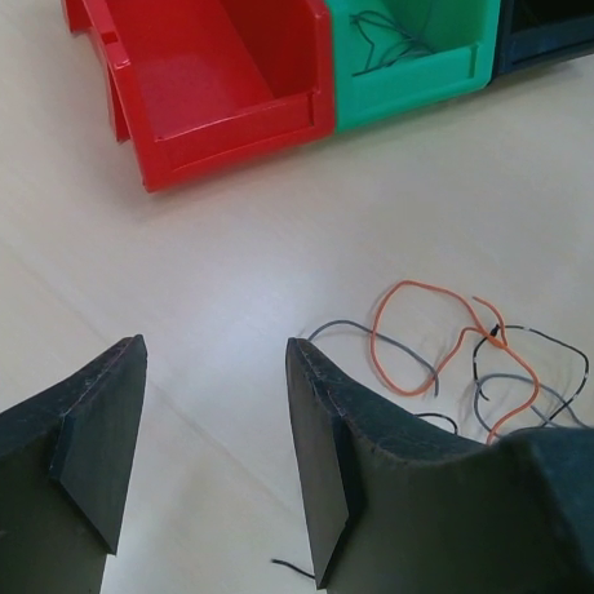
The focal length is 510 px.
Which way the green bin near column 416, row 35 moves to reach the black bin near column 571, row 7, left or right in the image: right.
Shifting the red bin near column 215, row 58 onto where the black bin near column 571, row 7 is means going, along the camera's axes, 10 inches to the right, 2 inches up and 1 inch forward.
